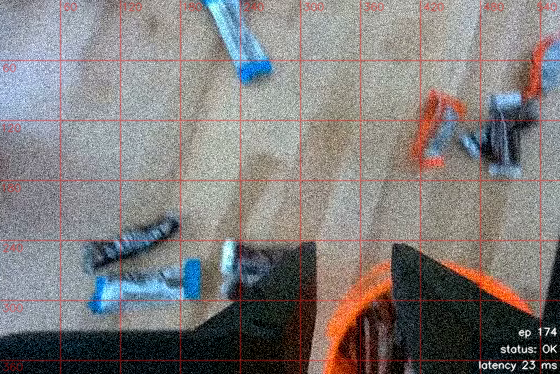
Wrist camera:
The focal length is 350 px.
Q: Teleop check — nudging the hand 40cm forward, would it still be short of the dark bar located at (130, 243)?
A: no
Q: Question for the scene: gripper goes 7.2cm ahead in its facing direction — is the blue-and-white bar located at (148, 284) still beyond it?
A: yes
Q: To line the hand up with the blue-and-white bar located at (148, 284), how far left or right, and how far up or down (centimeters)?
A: I'd say 15.4cm left and 10.8cm down.
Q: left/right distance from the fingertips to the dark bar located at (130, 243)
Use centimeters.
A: 17.2cm left or so.
